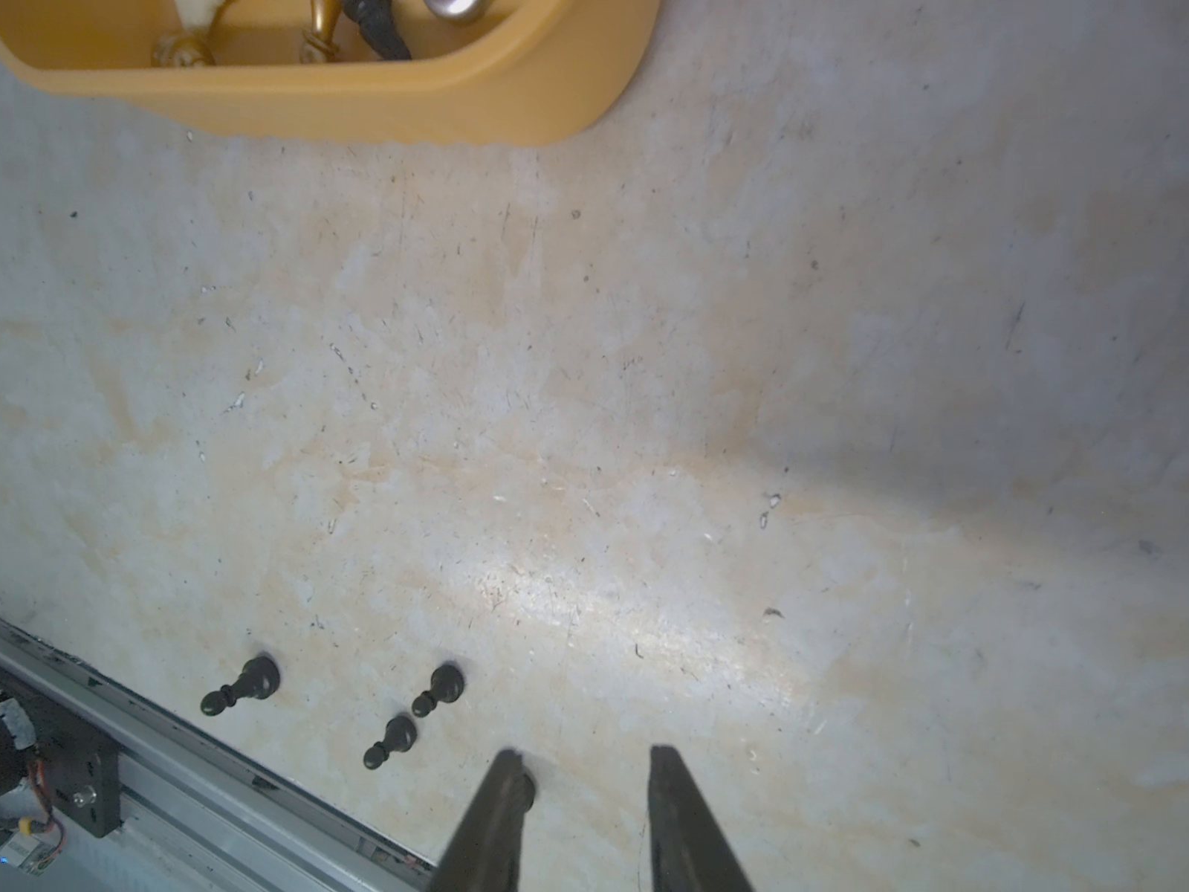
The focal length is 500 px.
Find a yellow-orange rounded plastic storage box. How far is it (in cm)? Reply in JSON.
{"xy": [515, 79], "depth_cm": 12.0}
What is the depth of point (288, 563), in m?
0.253
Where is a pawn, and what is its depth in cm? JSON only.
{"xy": [445, 685], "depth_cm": 21.8}
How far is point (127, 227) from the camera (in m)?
0.259
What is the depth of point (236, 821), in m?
0.299
